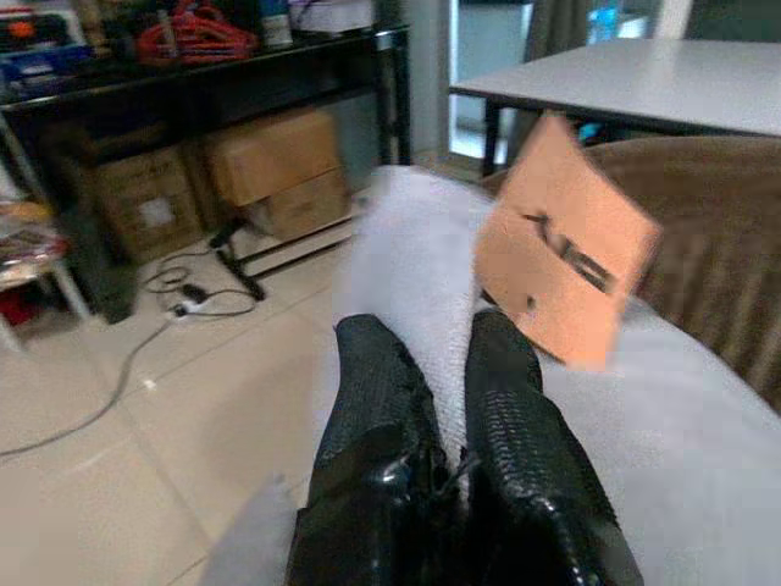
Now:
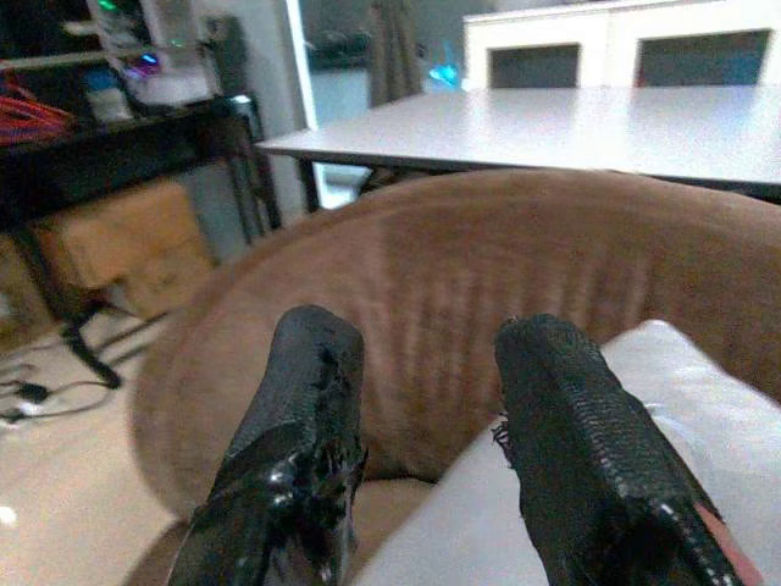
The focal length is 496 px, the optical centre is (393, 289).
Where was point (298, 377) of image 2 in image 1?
on the gripper
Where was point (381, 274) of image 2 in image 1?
hidden
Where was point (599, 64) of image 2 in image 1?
out of view
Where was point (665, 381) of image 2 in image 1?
out of view
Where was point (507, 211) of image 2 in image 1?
[758, 182]
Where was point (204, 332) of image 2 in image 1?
hidden
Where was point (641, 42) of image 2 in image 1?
out of view
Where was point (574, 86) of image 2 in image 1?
out of view
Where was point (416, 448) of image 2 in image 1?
hidden
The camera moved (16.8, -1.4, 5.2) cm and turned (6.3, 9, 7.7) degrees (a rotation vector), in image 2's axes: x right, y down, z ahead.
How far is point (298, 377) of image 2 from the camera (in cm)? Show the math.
Match in image 1: it moves with the camera, so can't triangulate
Depth ≈ 7.1 cm
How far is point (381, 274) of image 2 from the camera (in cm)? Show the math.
Match in image 1: hidden, so can't triangulate
Depth ≈ 59.3 cm
